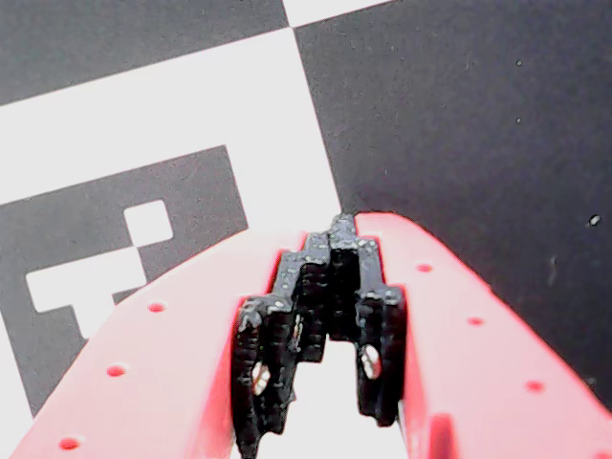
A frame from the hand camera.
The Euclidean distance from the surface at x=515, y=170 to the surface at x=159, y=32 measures 72 mm.
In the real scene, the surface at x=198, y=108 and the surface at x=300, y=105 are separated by 19 mm, point to point.
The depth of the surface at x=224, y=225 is 120 mm.
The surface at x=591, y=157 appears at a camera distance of 116 mm.
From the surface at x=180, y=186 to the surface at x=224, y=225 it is 11 mm.
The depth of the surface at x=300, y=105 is 117 mm.
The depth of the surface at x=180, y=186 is 120 mm.
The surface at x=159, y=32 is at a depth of 117 mm.
